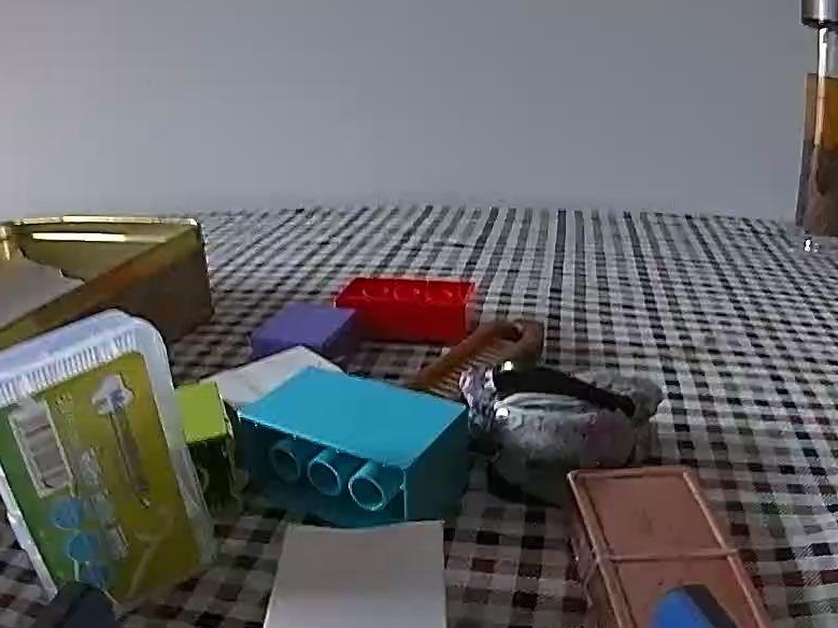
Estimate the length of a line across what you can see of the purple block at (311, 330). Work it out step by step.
Actual size ≈ 4.5 cm
Opposite edges: (254, 332), (355, 330)
Size in the image = √((355 − 254)² + (332 − 330)²) = 101 px
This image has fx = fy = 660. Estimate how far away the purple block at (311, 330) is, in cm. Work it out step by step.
Distance from the camera = focal length × actual size ÷ size in the image = 660 × 4.5 ÷ 101 = 29.4 cm
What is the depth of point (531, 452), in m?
0.20
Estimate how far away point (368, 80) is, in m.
0.51
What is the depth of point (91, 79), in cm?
55.0
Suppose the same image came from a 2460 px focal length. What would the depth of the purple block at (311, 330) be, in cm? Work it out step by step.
Distance from the camera = focal length × actual size ÷ size in the image = 2460 × 4.5 ÷ 101 = 109.6 cm
